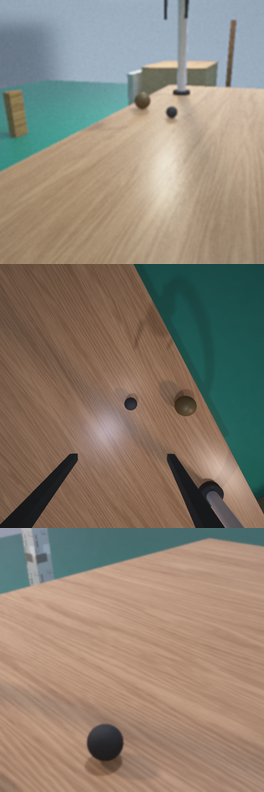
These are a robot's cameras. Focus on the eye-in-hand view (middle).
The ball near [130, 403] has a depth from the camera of 404mm.
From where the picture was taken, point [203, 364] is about 1040mm away.
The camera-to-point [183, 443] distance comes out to 471mm.
